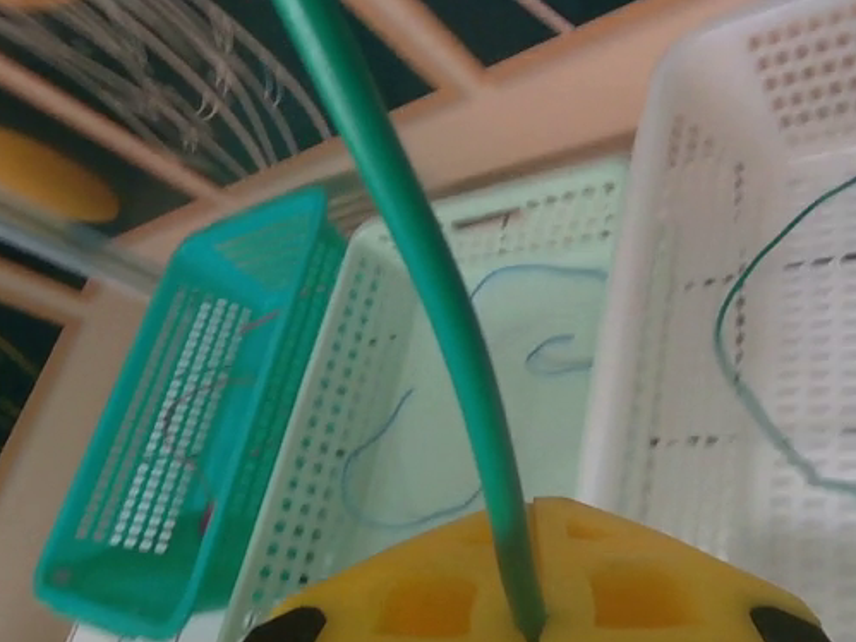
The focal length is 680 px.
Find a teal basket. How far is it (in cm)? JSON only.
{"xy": [148, 543], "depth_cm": 62.1}
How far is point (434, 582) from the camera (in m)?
0.070
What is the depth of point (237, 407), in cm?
68.6
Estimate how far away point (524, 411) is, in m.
0.463
